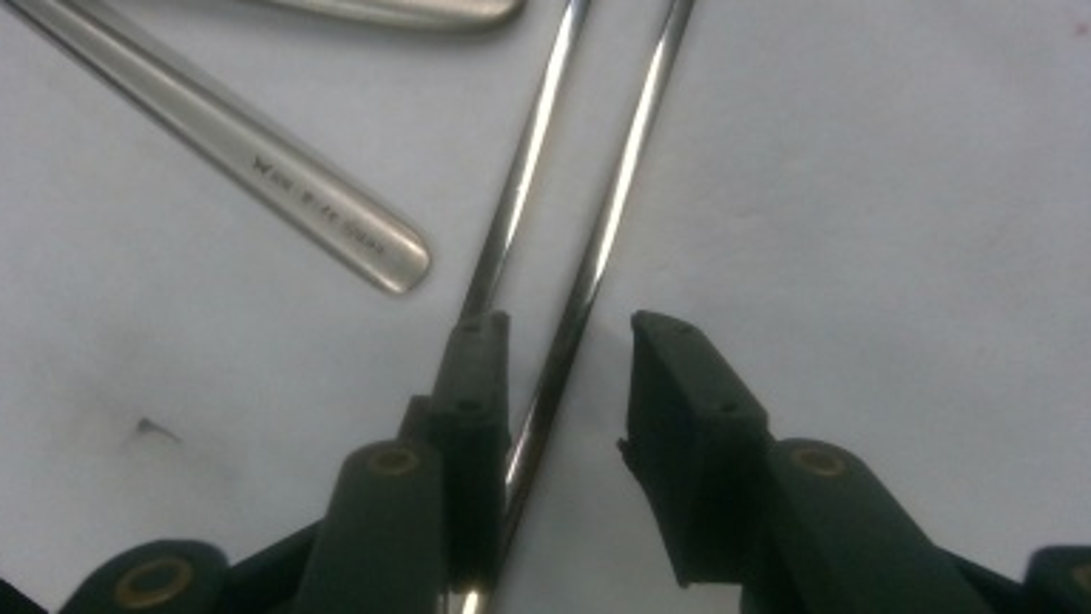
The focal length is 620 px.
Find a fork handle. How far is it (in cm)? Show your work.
Position in the image: (285, 177)
Opposite edges: (188, 144), (222, 98)
Span in the image = √((222 - 188)² + (144 - 98)²) = 57 px
Physical span ≈ 1.1 cm
Depth = focal length × physical span / span in the image = 620 × 1.1 / 57 = 12.0 cm
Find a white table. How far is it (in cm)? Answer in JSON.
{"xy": [910, 160], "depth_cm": 12.1}
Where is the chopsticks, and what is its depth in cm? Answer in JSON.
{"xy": [598, 220], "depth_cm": 12.3}
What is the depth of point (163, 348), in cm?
12.5
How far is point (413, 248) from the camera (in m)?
0.122
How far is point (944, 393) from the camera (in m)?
0.126
